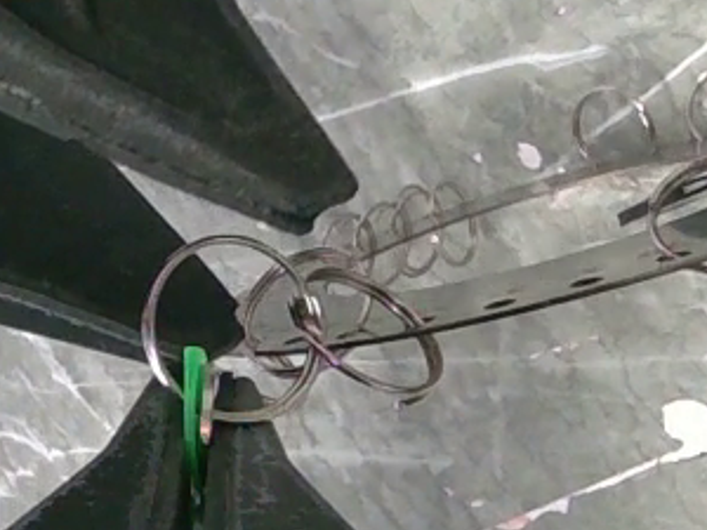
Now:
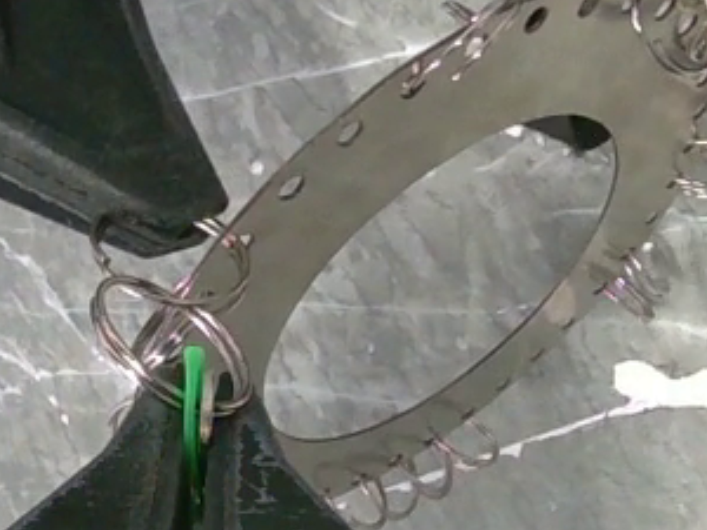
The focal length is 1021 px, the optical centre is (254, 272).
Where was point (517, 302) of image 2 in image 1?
[550, 345]
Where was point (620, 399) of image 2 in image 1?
[673, 443]
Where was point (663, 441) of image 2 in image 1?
out of view
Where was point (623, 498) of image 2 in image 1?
out of view
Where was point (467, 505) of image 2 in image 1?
out of view
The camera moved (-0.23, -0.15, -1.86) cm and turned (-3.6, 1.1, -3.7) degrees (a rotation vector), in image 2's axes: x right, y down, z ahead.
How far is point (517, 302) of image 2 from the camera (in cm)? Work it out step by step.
In image 1: (550, 345)
Lens distortion: small
With the camera's turn undone = (550, 345) rotated by (3.6, -1.1, 3.7) degrees = (525, 299)
Disparity in x = 525 - 517 = 8 px, too small to triangulate
Depth ~ 28.9 cm
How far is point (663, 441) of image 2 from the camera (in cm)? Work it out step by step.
In image 1: out of view, so can't triangulate
Depth ~ 26.3 cm
